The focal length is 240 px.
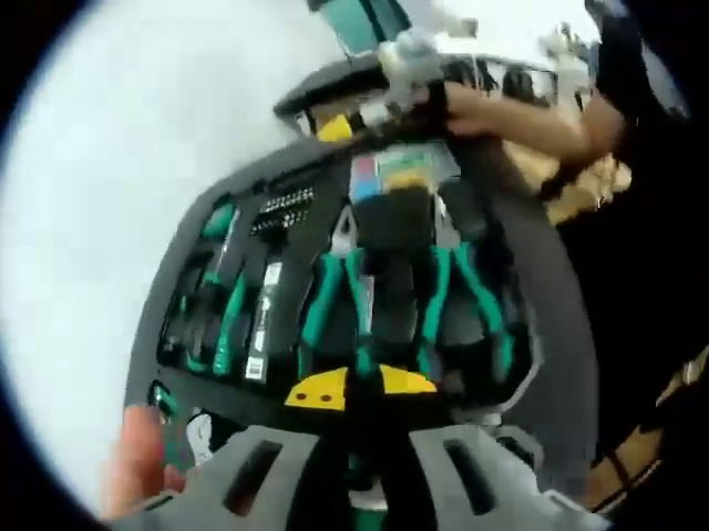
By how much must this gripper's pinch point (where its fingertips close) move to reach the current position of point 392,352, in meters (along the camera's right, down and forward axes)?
(0.022, 0.001, 0.007)

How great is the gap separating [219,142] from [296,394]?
0.85 metres

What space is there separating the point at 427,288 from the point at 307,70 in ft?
6.14

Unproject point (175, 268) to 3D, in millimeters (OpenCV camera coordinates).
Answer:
(-327, 5, 325)

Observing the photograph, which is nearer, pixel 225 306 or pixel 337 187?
pixel 225 306

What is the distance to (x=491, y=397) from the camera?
9.7 cm

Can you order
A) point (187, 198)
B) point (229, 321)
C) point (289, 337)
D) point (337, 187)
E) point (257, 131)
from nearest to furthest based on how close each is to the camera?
point (289, 337) < point (229, 321) < point (337, 187) < point (187, 198) < point (257, 131)

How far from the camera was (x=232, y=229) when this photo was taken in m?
0.27

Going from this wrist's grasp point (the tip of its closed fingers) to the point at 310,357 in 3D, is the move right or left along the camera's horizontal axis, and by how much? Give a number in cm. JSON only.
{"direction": "left", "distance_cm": 3.0}

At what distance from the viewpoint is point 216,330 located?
7.45 inches

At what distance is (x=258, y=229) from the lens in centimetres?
24.9

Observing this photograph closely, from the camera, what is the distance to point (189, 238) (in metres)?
0.36

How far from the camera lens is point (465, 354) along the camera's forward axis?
115 millimetres

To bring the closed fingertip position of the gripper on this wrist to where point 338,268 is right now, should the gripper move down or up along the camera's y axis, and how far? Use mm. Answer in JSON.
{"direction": "up", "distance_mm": 48}

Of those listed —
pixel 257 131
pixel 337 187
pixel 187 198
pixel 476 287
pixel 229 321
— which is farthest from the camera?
pixel 257 131

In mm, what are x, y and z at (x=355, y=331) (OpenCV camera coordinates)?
(-3, 42, 147)

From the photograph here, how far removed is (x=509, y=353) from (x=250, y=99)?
1.15m

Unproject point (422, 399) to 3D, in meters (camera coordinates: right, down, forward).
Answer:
(0.023, 0.050, 0.075)

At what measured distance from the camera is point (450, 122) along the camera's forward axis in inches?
9.58

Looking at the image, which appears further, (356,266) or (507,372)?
(356,266)

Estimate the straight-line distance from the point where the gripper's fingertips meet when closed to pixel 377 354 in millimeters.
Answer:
16

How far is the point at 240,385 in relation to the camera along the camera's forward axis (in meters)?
0.15

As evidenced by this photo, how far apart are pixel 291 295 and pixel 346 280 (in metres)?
0.05

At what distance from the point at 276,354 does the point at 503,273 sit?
0.17m

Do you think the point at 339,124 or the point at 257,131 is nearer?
the point at 339,124

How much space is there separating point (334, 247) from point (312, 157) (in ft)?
0.62

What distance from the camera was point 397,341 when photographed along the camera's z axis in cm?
13.4
